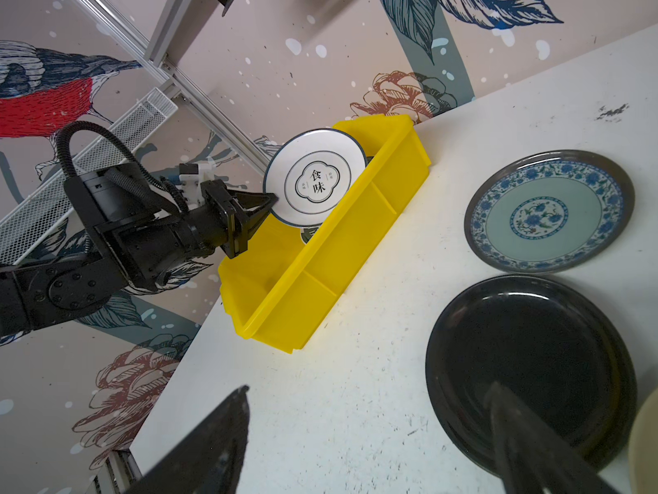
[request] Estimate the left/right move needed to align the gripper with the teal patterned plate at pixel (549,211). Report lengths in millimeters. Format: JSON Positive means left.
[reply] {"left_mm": -188}
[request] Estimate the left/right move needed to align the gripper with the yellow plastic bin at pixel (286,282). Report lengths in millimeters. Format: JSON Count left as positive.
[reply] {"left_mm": 110}
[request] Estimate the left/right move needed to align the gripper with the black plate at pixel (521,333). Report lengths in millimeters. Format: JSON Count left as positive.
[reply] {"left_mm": -133}
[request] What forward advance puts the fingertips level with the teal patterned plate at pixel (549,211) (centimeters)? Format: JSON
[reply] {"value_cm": 22}
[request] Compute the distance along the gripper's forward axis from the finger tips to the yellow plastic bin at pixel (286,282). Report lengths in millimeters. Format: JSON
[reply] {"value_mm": 233}
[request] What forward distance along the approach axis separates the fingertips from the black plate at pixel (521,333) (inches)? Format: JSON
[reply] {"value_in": 5}
